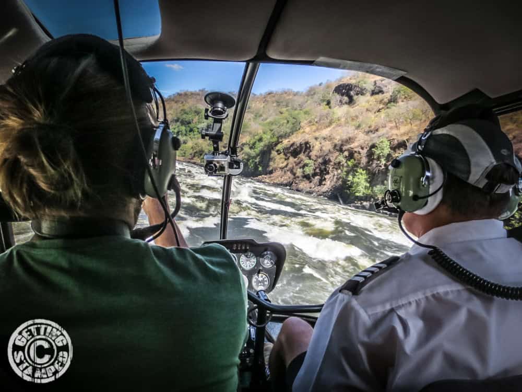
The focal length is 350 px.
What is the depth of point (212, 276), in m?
0.40
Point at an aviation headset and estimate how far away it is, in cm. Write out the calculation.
Pixel: (140, 92)
Endpoints: (72, 35), (174, 186)
Size in pixels = sqrt((174 - 72)**2 + (186 - 35)**2) = 182 px
Real size ~ 22.8 cm
Depth = focal length * real size / size in pixels = 350 * 22.8 / 182 = 43.8 cm
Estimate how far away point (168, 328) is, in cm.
36.6
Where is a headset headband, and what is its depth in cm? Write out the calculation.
Pixel: (102, 57)
Endpoints: (43, 44), (153, 78)
Size in pixels = sqrt((153 - 43)**2 + (78 - 44)**2) = 115 px
Real size ~ 13.7 cm
Depth = focal length * real size / size in pixels = 350 * 13.7 / 115 = 41.7 cm
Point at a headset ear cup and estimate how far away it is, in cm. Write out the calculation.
Pixel: (161, 160)
Endpoints: (155, 197), (167, 122)
Size in pixels = sqrt((167 - 155)**2 + (197 - 122)**2) = 76 px
Real size ~ 10.3 cm
Depth = focal length * real size / size in pixels = 350 * 10.3 / 76 = 47.4 cm
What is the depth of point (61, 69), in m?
0.38
